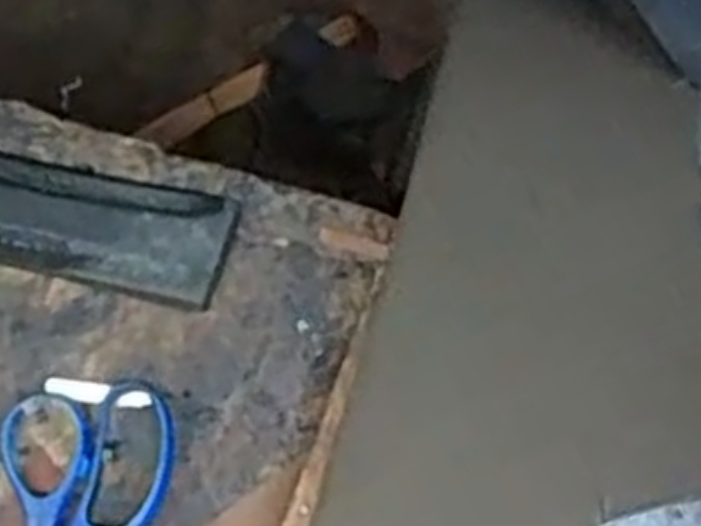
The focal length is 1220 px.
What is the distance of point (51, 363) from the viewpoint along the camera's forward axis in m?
0.519

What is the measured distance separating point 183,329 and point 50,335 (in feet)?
0.193

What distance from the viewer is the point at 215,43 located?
1.674m

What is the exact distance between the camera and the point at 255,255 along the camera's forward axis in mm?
541

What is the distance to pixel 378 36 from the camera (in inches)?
63.49

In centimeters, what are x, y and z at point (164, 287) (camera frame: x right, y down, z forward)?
(-8.0, 1.1, 51.8)

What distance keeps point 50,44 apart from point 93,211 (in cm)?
119.2

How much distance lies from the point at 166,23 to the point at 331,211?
119.5 centimetres

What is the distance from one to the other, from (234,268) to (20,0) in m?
1.235

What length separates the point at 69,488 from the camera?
0.486 meters

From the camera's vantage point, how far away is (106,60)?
65.34 inches

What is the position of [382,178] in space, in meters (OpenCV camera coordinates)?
(0.038, -0.105, 1.525)

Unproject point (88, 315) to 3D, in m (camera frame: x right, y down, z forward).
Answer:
(-0.115, 0.023, 0.529)

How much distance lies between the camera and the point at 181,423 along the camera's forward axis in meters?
0.508

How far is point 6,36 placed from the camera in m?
1.643

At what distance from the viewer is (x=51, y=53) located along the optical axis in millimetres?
1650
